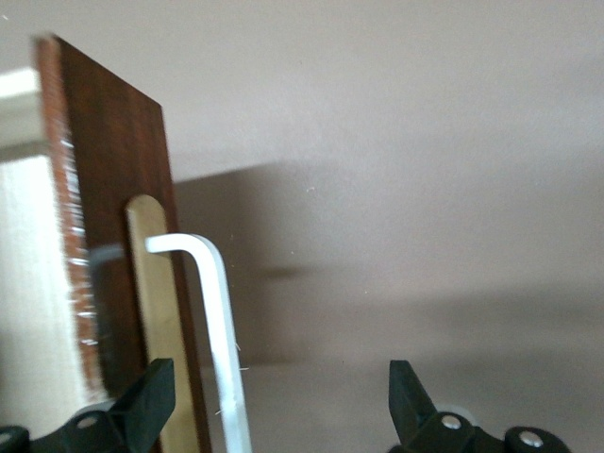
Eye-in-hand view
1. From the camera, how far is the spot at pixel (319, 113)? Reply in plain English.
Measured from the camera, the spot at pixel (319, 113) is 12.1 in away.
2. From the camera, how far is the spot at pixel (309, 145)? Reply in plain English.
Measured from the camera, the spot at pixel (309, 145) is 12.2 in away.
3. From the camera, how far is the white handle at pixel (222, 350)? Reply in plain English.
Measured from the camera, the white handle at pixel (222, 350) is 6.2 in away.
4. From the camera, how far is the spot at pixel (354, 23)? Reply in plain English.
Measured from the camera, the spot at pixel (354, 23) is 11.9 in away.
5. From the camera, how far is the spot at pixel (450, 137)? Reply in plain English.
Measured from the camera, the spot at pixel (450, 137) is 11.3 in away.
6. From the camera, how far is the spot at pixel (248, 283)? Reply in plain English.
Measured from the camera, the spot at pixel (248, 283) is 12.7 in away.
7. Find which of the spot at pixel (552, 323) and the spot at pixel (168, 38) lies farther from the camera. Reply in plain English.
From the camera's viewpoint, the farther of the spot at pixel (552, 323) and the spot at pixel (168, 38) is the spot at pixel (168, 38).
